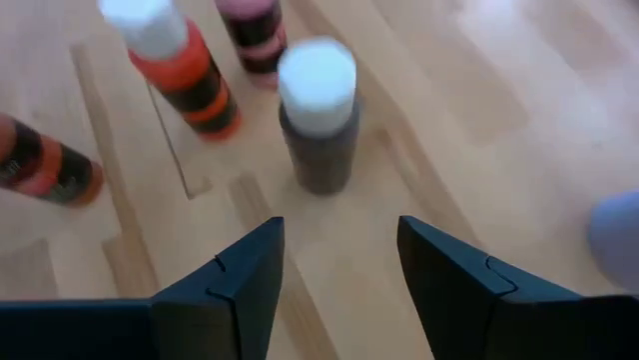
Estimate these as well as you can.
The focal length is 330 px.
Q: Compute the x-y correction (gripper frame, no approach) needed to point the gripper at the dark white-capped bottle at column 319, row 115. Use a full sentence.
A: To center the dark white-capped bottle at column 319, row 115 on the tool axis, the gripper moves 1.0 cm left and 3.7 cm up.
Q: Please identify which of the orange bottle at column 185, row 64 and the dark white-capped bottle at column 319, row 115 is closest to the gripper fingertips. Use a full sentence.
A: Comparing distances from the fingertips to the orange bottle at column 185, row 64 and to the dark white-capped bottle at column 319, row 115, the shorter one belongs to the dark white-capped bottle.
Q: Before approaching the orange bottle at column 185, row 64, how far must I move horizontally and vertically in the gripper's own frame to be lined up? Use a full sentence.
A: The alignment correction needed for the orange bottle at column 185, row 64 in the end effector's frame is 7.0 cm left and 5.2 cm up.
